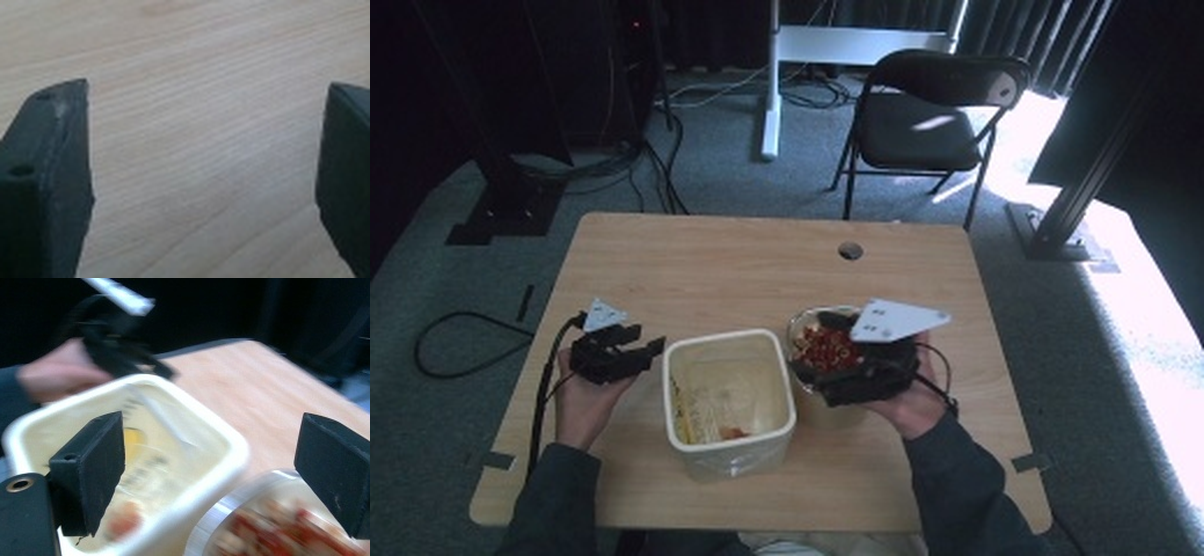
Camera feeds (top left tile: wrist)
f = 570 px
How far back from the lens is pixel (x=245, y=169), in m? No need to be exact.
It's roughly 0.21 m from the lens.

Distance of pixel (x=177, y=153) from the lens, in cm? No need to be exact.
Close to 21 cm.

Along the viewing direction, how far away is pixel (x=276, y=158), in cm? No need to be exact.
Somewhere near 21 cm.

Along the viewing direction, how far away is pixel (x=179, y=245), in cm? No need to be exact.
19 cm.

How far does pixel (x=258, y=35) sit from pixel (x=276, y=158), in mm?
Roughly 60 mm.

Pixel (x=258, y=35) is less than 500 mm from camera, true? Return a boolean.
True

